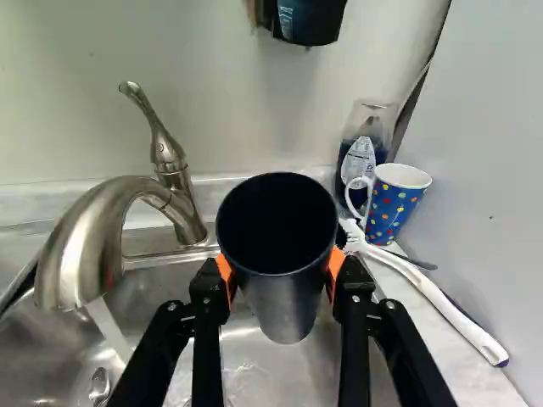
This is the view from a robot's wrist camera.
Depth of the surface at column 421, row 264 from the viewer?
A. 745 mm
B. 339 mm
B.
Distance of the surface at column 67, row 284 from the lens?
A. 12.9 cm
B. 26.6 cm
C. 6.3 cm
A.
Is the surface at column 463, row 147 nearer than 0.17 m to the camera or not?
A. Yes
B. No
B.
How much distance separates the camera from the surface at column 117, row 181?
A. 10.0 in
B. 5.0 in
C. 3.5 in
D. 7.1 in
D.
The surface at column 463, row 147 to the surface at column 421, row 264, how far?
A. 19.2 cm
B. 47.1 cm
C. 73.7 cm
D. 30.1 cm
A.
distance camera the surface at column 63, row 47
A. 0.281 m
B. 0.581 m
A.
